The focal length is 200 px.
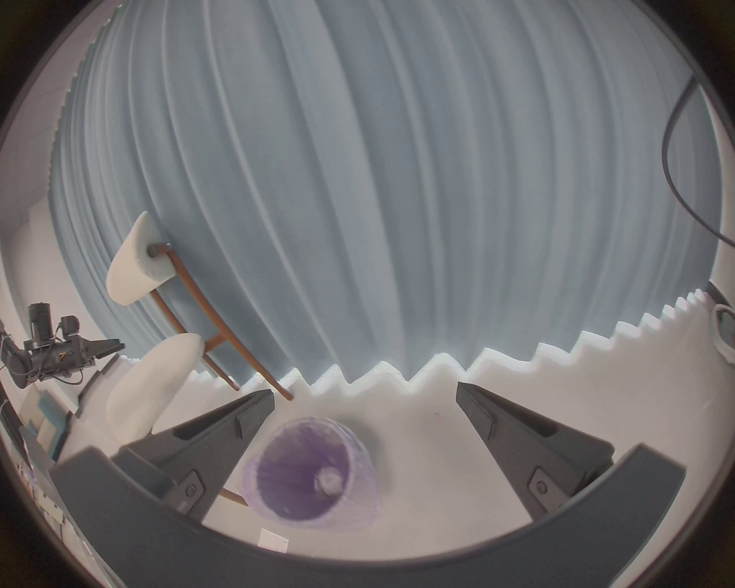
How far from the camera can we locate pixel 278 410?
2.317 feet

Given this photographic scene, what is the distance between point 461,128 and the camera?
252 mm

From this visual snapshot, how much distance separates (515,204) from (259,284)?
683 mm

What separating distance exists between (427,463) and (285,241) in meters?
0.671

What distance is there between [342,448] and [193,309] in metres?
0.751

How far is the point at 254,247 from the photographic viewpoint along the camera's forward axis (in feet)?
1.597

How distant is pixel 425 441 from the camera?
48.5cm

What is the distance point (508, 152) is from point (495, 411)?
47.3cm

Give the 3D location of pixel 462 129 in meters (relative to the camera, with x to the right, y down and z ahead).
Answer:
(0.159, -0.279, 0.253)

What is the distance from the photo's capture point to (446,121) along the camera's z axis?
0.886 ft

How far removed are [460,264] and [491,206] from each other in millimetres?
147

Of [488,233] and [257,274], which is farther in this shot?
[257,274]

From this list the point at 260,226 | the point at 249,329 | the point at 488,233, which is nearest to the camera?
the point at 488,233

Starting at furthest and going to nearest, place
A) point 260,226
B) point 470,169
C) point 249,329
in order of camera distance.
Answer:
point 249,329, point 260,226, point 470,169

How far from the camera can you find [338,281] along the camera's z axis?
517 mm

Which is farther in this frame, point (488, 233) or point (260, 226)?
point (260, 226)

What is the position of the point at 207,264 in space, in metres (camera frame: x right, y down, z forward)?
(-0.509, -0.099, 0.520)

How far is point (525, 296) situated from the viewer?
45.0cm

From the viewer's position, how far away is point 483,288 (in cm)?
44.2

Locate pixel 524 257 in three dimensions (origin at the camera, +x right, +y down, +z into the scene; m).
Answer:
(0.382, -0.093, 0.403)

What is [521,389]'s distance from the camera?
504 mm

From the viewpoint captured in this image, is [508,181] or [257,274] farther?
[257,274]

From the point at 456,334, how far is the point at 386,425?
0.365 m
